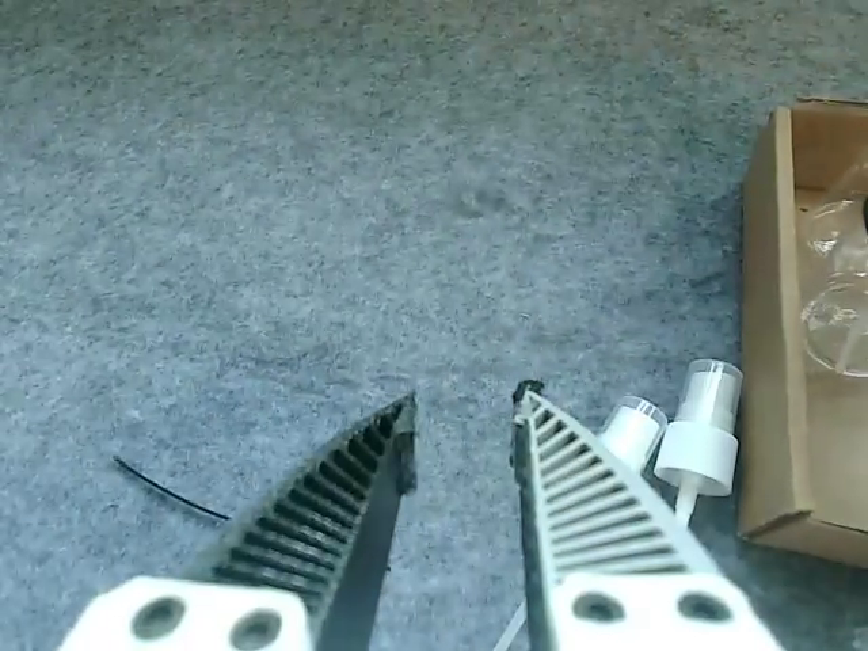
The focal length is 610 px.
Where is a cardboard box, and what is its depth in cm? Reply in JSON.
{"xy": [803, 412], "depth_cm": 16.9}
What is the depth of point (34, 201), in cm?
28.9
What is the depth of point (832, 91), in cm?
28.0
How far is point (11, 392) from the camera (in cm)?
24.1
